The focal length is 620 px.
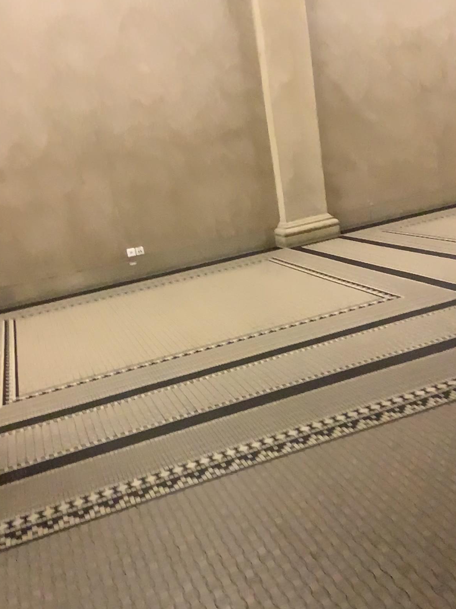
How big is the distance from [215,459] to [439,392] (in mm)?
1178

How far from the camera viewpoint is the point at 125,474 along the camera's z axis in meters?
2.74

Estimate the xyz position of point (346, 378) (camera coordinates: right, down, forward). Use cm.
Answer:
(65, 41, 340)

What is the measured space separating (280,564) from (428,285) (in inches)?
125

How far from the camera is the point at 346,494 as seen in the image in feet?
7.65

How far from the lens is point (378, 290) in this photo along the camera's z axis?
4.78m

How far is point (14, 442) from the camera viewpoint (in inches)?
127

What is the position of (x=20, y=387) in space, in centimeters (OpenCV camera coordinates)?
(-138, 55, 408)

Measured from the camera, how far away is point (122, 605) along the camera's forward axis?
76.5 inches

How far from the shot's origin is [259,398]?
10.9 feet

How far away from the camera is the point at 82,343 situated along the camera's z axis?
4.80 meters

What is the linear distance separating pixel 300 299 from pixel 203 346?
1024mm

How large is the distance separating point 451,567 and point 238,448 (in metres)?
1.11

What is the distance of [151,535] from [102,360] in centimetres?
215

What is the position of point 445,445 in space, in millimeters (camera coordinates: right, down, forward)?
(906, 586, 2580)

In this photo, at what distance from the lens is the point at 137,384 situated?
3.84m

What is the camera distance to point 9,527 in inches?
97.9

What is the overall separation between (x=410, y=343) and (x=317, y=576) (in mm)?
2069
